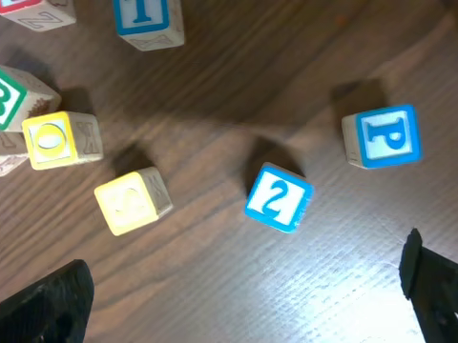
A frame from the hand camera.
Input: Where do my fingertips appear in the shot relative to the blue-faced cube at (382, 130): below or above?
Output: below
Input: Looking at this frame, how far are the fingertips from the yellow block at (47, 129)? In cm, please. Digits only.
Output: 15.0
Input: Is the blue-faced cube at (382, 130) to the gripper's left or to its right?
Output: right
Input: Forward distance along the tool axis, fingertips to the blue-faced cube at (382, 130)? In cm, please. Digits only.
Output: 8.3
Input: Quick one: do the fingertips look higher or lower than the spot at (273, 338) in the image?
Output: higher
